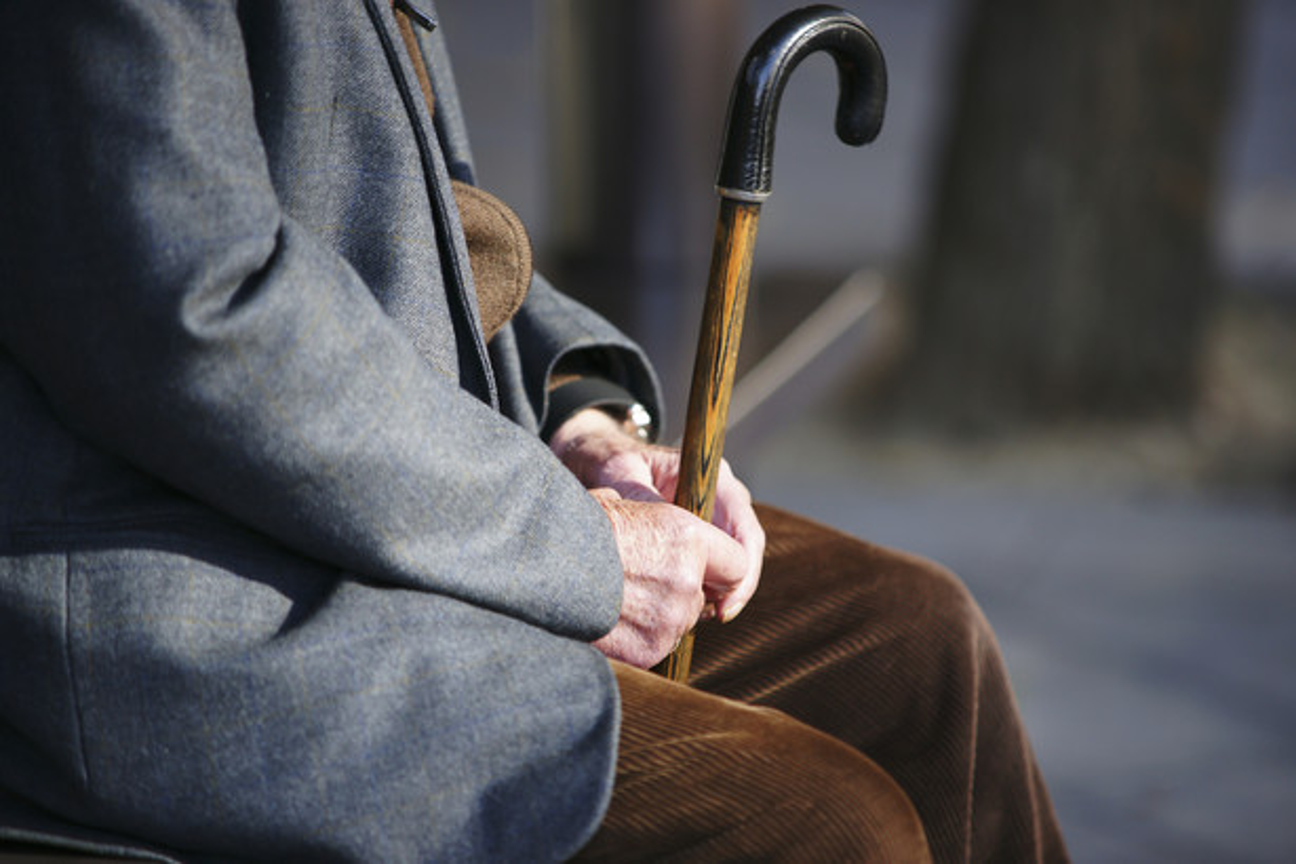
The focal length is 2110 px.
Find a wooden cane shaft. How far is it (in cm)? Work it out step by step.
Position in the image: (713, 380)
Endpoints: (671, 679), (738, 203)
Apparent size = sqrt((738 - 671)^2 + (679 - 203)^2) = 481 px
Physical size: about 26.0 cm
Depth = focal length * physical size / apparent size = 2110 * 26.0 / 481 = 114.1 cm
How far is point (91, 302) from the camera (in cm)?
92.7
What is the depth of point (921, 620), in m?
1.21
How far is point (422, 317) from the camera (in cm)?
104.8
